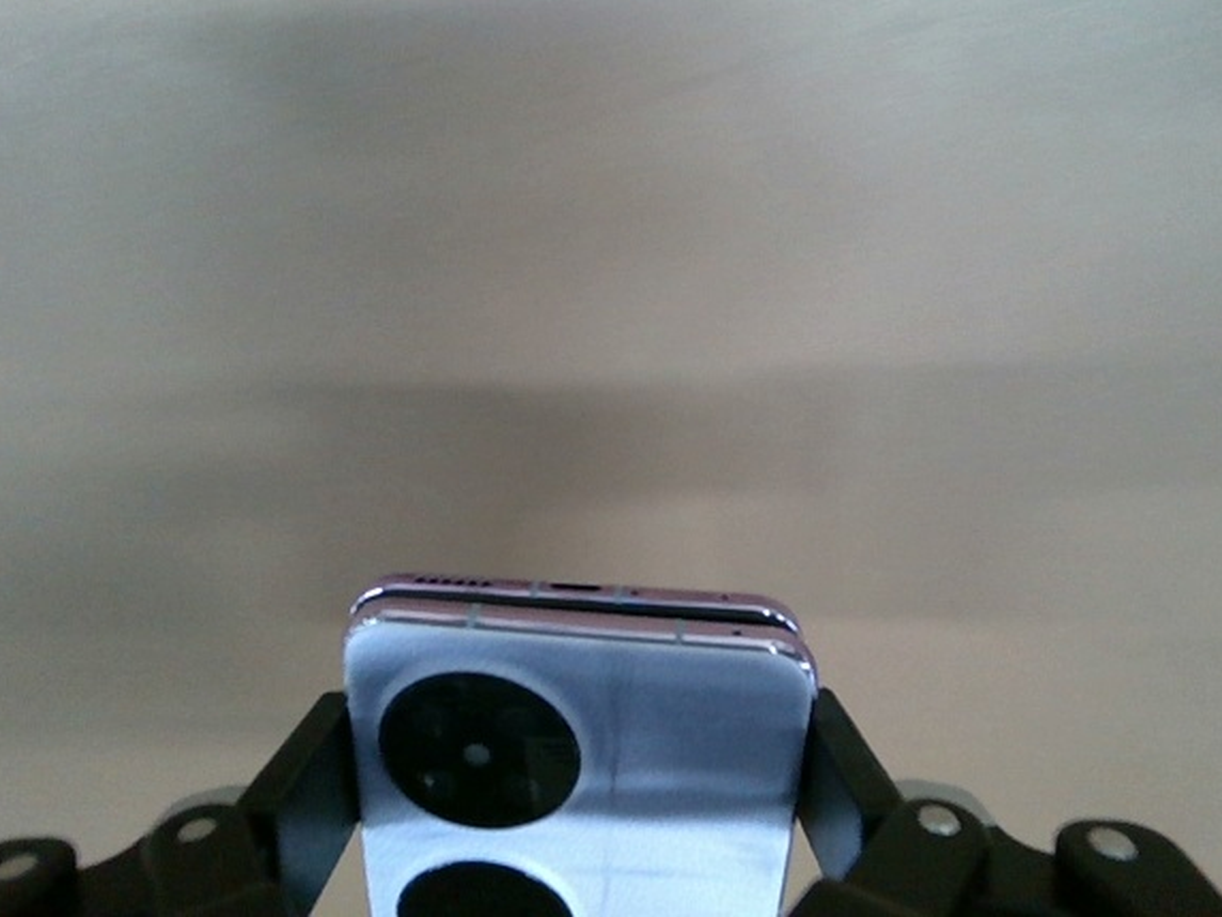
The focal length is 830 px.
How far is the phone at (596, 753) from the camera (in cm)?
13.4
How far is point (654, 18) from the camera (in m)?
0.20
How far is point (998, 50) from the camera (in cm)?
20.2
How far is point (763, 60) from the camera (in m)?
0.21
